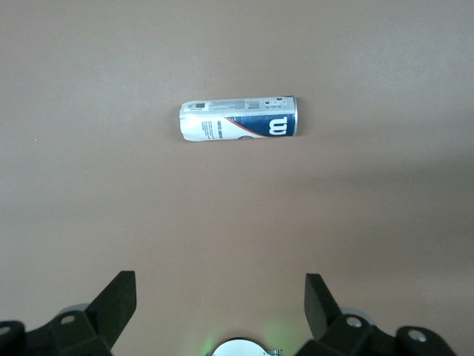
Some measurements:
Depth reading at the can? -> About 506 millimeters
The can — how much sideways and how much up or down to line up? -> Right: 9 millimeters; up: 140 millimeters
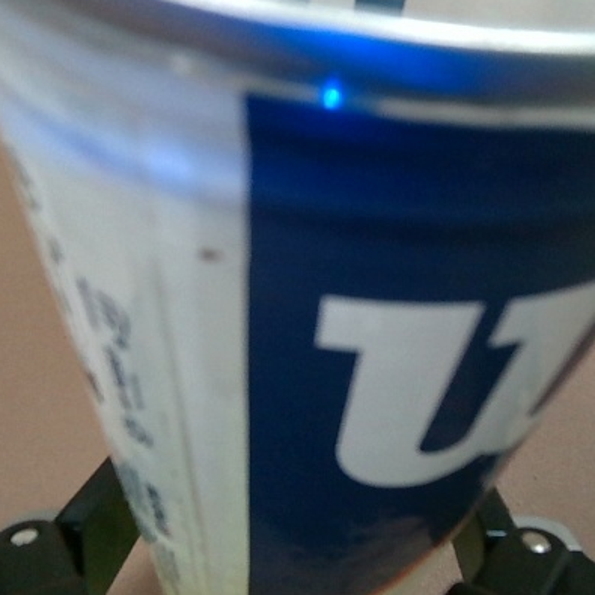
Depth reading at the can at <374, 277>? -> About 51 millimeters
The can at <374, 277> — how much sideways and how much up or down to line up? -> Right: 14 millimeters; up: 71 millimeters
